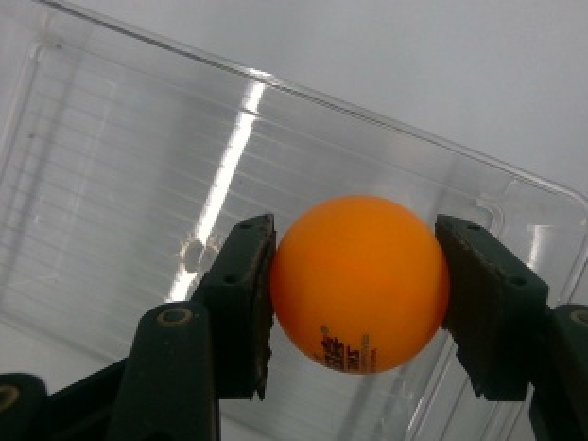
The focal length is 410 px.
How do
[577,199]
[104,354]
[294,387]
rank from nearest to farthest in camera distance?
[577,199] < [294,387] < [104,354]

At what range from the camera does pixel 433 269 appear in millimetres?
76

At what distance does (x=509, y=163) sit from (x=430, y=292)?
0.444 ft

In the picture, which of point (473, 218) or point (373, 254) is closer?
point (373, 254)

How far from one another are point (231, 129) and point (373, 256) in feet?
0.495

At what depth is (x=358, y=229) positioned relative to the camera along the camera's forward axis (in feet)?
0.247

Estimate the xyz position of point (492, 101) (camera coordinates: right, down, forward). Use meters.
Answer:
(0.091, -0.055, 0.181)

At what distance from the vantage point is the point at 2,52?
0.763 feet

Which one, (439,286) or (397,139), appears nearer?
(439,286)

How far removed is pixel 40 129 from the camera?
22.8 centimetres

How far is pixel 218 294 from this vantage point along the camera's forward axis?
7.2 cm

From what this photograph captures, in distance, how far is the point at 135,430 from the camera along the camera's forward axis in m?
0.047

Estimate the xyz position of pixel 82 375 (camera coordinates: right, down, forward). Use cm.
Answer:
(-11.5, 8.4, 22.8)

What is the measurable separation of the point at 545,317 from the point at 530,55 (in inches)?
6.18

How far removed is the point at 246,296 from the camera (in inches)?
2.82

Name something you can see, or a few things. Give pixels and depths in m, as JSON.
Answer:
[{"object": "orange ping-pong ball", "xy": [358, 282], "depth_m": 0.070}, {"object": "tray", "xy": [108, 184], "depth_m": 0.221}]

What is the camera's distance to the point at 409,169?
0.190m
